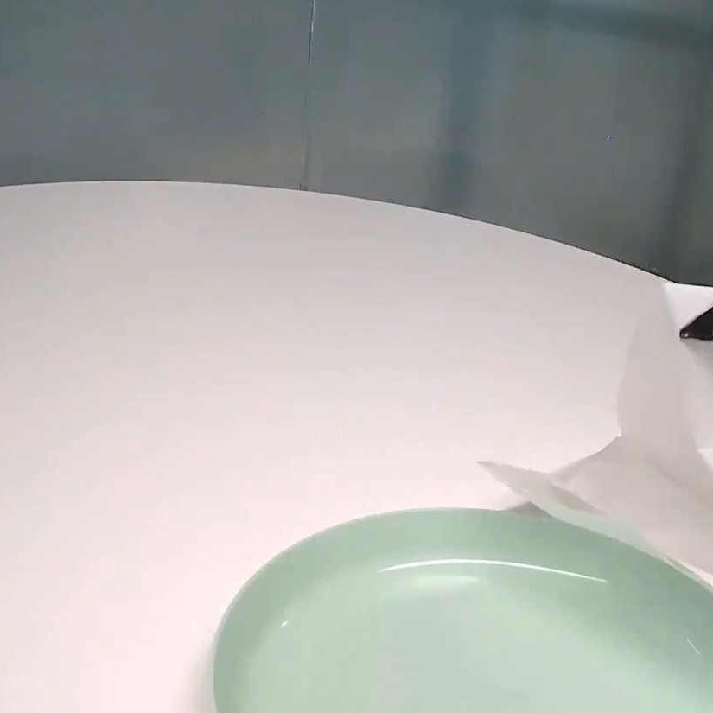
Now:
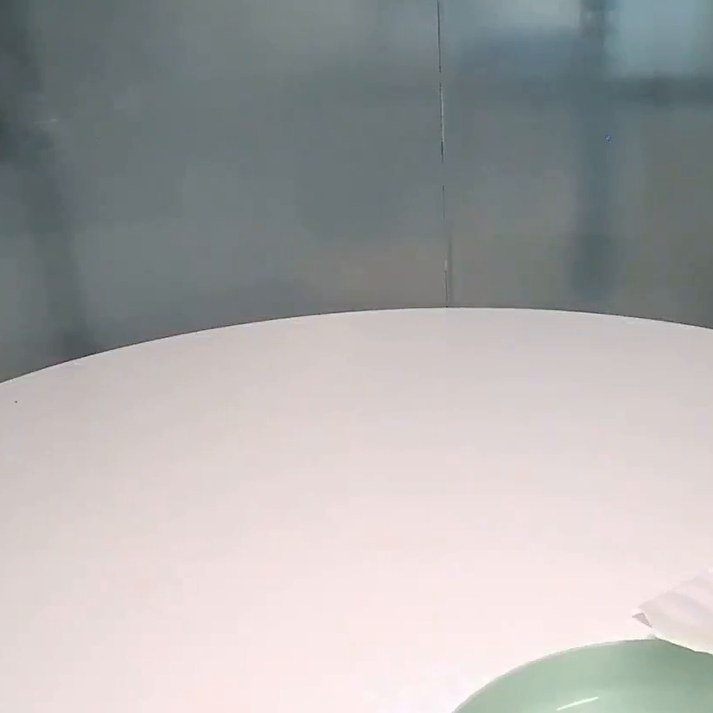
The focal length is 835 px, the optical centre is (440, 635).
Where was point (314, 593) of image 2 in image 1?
[135, 451]
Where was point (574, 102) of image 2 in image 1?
[452, 11]
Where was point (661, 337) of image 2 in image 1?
[517, 250]
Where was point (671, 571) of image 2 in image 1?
[507, 458]
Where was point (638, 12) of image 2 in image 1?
out of view
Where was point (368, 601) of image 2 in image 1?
[194, 462]
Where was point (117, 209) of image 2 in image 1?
out of view
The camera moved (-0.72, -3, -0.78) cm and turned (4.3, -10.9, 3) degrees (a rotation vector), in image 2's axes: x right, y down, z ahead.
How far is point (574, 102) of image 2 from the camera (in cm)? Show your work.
In image 1: (452, 11)
Lens distortion: too large to triangulate
Estimated depth ≈ 104.7 cm
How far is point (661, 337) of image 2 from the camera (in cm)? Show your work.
In image 1: (517, 250)
Lens distortion: too large to triangulate
Estimated depth ≈ 77.4 cm
